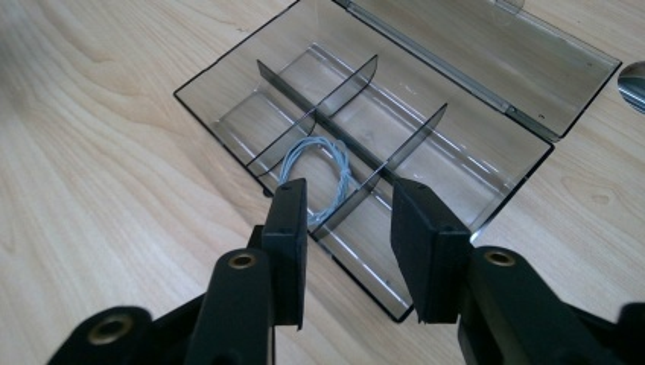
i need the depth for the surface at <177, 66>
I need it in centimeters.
27.2 cm
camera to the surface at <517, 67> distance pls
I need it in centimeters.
24.5 cm
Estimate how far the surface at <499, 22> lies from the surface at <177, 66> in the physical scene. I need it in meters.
0.264 m
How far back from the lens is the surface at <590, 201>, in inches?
8.0 in
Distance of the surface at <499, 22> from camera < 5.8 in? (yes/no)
no
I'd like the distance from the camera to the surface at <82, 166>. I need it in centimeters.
24.2 cm
